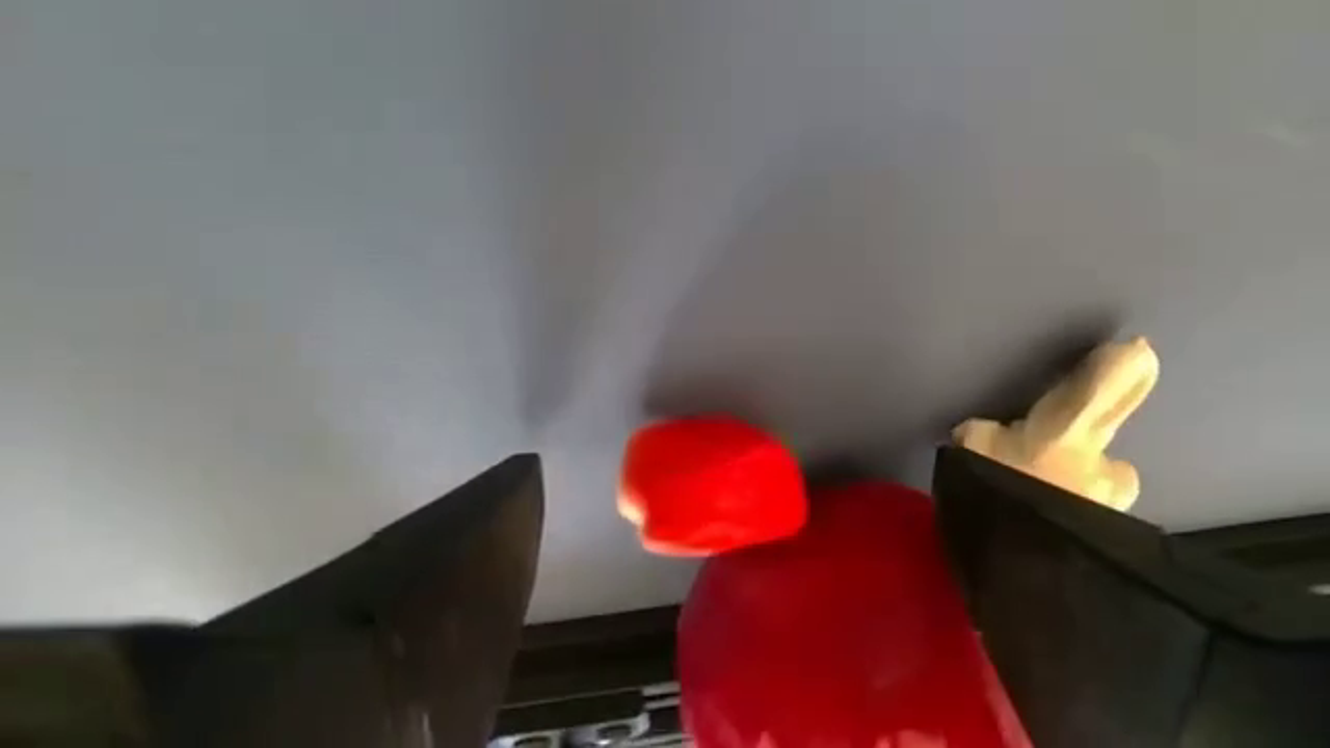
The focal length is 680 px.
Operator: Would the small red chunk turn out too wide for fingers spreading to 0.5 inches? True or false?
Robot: True.
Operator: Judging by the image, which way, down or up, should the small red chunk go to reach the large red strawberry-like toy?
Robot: Down.
